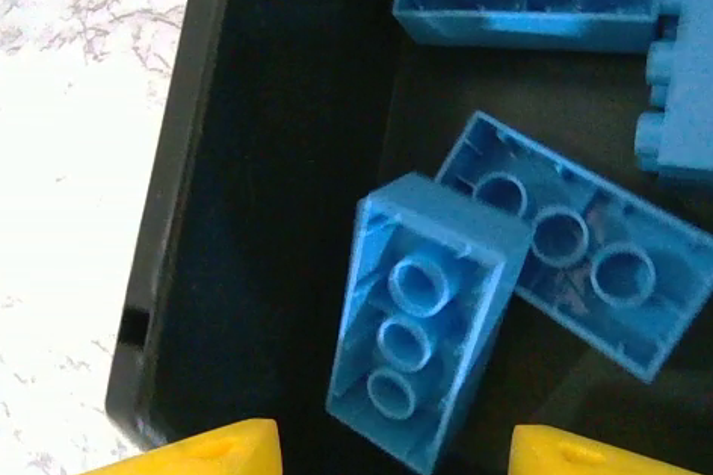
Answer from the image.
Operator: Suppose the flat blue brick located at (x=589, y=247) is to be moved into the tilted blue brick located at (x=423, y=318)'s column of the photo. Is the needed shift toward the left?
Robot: Yes.
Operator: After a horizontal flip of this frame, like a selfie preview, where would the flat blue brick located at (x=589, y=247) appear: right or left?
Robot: Left.
